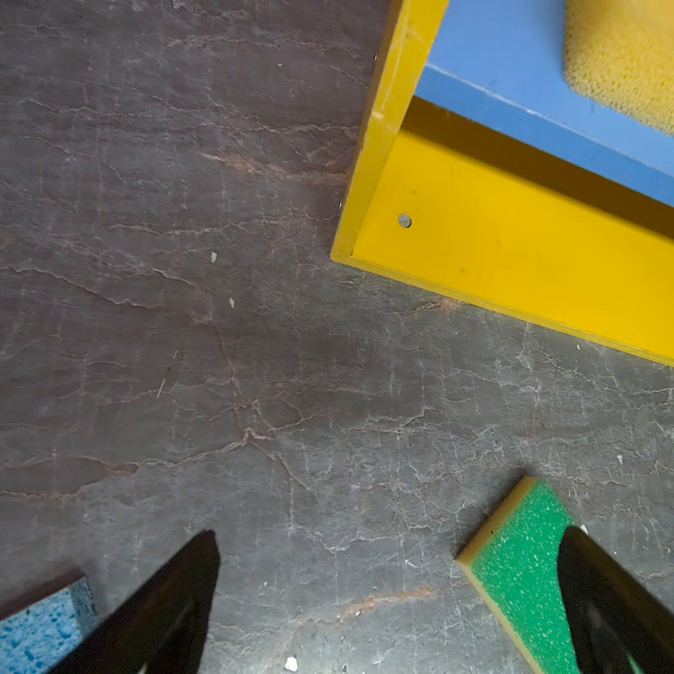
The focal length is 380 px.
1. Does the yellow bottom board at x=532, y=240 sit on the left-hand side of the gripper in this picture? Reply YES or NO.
NO
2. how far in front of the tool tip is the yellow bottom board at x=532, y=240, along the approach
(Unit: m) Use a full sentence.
The along-axis distance from the fingertips to the yellow bottom board at x=532, y=240 works out to 0.223 m.
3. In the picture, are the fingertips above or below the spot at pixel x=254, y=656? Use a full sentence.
In the picture, the fingertips are above the spot at pixel x=254, y=656.
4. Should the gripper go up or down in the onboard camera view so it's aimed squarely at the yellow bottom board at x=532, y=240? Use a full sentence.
To line up on the yellow bottom board at x=532, y=240, the camera view shows the gripper should go up.
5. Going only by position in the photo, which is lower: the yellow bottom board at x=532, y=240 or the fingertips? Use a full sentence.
In the photo, the fingertips appear lower than the yellow bottom board at x=532, y=240.
